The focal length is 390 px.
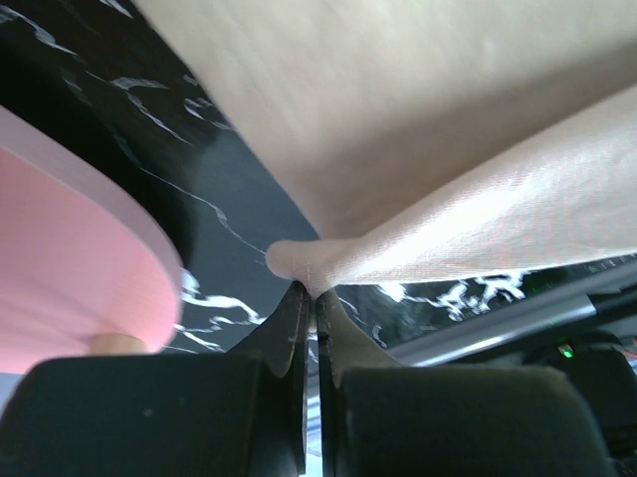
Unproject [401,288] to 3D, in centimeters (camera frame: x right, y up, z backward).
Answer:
(4.9, -2.8, -23.2)

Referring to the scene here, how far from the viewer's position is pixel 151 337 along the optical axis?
20.7 centimetres

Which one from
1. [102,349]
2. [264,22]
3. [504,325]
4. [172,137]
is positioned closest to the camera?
[264,22]

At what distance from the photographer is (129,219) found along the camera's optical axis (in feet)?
0.496

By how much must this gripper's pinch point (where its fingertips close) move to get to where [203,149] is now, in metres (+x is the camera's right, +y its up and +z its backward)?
(-0.045, 0.057, -0.007)

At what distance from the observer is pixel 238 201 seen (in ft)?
0.582

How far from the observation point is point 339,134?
0.152 metres

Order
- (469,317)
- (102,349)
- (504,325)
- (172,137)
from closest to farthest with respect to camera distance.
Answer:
1. (172,137)
2. (102,349)
3. (469,317)
4. (504,325)

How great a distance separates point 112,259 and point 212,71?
0.088 m

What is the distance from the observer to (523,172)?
16.2 cm

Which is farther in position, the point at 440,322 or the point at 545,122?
the point at 440,322

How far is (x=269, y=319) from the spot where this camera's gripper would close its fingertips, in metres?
0.048

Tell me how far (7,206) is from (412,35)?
0.152 meters

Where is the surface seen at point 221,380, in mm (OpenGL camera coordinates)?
(-10, -14, -39)

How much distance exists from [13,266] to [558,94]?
0.229m

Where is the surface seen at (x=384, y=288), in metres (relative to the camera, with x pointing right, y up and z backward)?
(0.039, -0.028, -0.232)

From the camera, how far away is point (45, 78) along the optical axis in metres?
0.133

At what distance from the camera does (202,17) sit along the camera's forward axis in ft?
0.394

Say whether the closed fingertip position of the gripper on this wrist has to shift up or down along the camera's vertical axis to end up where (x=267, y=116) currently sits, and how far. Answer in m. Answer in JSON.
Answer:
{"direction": "up", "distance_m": 0.066}

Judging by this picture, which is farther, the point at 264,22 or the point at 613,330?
the point at 613,330

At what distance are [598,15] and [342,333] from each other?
131 millimetres

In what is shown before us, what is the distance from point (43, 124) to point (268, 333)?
0.412ft

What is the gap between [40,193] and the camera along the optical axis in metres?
0.133

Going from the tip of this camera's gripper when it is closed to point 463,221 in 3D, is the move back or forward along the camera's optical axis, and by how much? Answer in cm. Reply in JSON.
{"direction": "forward", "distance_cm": 2.9}

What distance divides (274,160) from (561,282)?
0.198 meters

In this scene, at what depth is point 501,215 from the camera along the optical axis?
17.7cm

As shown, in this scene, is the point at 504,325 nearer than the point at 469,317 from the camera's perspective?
No
